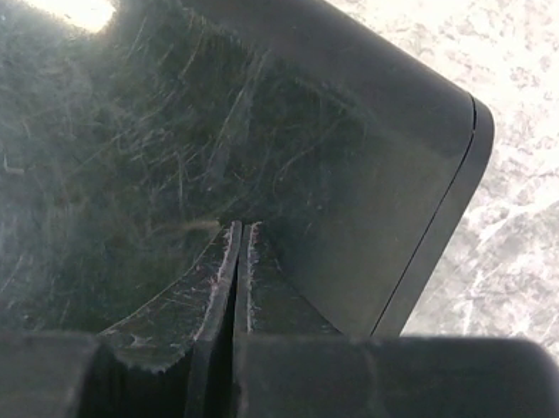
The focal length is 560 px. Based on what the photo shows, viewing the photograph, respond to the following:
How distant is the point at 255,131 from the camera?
0.147m

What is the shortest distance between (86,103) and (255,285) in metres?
0.072

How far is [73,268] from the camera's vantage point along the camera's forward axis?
14.7cm

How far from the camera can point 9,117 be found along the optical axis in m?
0.138

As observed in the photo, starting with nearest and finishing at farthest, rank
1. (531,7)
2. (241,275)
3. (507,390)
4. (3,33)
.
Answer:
(507,390), (241,275), (3,33), (531,7)

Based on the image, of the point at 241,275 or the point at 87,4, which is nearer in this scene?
the point at 241,275

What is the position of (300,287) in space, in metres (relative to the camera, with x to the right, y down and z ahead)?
(0.006, 0.022, 0.157)

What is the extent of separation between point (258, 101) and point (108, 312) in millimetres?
69

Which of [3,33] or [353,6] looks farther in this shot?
[353,6]

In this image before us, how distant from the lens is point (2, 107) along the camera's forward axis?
0.137 metres

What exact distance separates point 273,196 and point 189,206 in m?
0.023

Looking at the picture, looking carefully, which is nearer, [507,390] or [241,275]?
[507,390]

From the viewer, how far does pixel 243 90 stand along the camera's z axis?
0.145m

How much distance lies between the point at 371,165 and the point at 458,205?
2.8 centimetres

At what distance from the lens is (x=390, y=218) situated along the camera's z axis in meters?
0.157

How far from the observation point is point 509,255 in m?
0.380

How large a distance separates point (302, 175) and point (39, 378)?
0.399 ft

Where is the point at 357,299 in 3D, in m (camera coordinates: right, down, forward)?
(0.022, 0.025, 0.160)

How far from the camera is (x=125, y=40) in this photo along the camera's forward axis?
0.138m

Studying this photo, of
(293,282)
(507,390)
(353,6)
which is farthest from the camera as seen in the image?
(353,6)

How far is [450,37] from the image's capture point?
0.358 m

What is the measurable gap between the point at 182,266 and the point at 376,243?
54mm

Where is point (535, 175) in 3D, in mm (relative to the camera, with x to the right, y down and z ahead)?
(172, -23, 379)
